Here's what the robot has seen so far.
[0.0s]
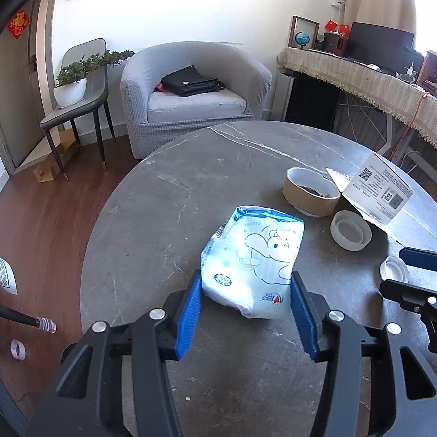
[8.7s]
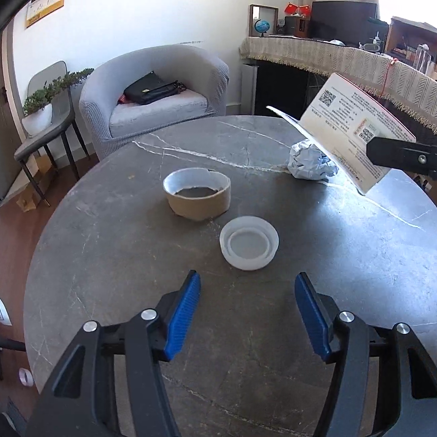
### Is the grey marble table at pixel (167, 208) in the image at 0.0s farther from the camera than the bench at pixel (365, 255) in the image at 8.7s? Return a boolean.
True

